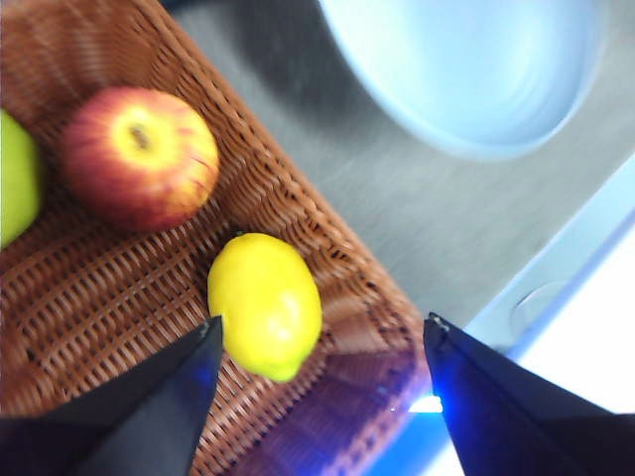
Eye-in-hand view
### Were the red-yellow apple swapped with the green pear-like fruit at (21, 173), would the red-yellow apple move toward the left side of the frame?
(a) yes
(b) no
(a)

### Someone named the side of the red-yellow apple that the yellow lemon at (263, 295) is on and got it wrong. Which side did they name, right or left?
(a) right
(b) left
(b)

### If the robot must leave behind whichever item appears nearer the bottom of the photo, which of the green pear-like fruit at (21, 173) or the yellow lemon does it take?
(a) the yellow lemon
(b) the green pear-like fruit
(b)

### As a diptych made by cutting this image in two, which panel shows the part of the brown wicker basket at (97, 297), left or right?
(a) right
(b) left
(b)

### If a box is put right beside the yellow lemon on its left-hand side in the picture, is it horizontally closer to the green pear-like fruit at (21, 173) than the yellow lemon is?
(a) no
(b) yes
(b)

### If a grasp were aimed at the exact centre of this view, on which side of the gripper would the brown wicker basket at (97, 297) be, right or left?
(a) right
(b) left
(b)

